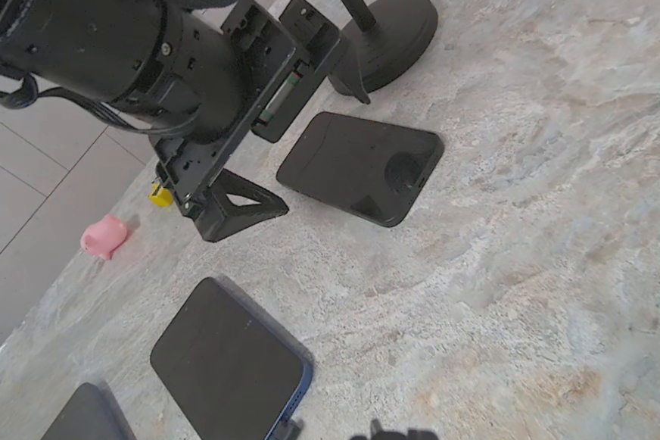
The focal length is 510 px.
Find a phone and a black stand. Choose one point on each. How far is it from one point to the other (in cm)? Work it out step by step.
Phone: pixel (359, 164), depth ≈ 38.4 cm
Black stand: pixel (389, 32), depth ≈ 45.5 cm
Gap across the image ≈ 11.3 cm
Depth gap = 45.5 − 38.4 = 7.1 cm
Total distance = √(gap across the image² + depth gap²) = √(11.3² + 7.1²) = 13.3 cm
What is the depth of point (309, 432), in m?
0.28
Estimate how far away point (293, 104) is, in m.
0.30
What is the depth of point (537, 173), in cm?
29.9
